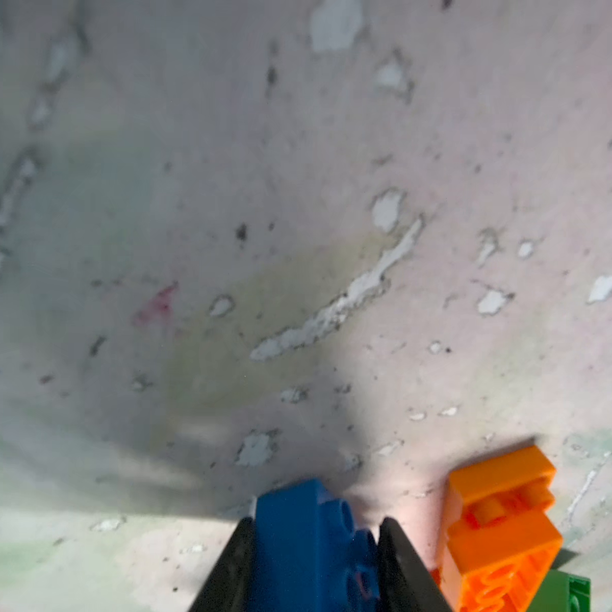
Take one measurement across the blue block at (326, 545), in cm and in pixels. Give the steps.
True size ≈ 3.0 cm
Edge pixels: (255, 545), (376, 545)
Size in pixels = 376 - 255 = 121 px
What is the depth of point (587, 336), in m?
0.09
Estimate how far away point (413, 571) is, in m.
0.07
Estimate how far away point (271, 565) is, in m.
0.08
